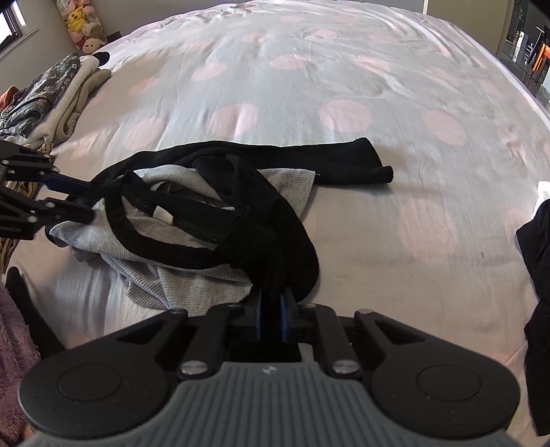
The spot at (x=239, y=57) sits deeper in the scene than the spot at (x=167, y=416), by 38.3cm.
A straight line from the spot at (x=167, y=416) to the spot at (x=78, y=297) would be 28.0cm long.
From the viewpoint of this photo, the spot at (x=312, y=168) is 25.5cm away.
Checking the spot at (x=78, y=297) against the spot at (x=122, y=250), the farther from the camera turns out to be the spot at (x=78, y=297).
In this image, the depth of the spot at (x=312, y=198) is roughly 24.7cm.
In this image, the depth of the spot at (x=123, y=318) is roughly 21.3cm.
A string stretched from the spot at (x=239, y=57) to the spot at (x=123, y=318) would measure 48.3cm.
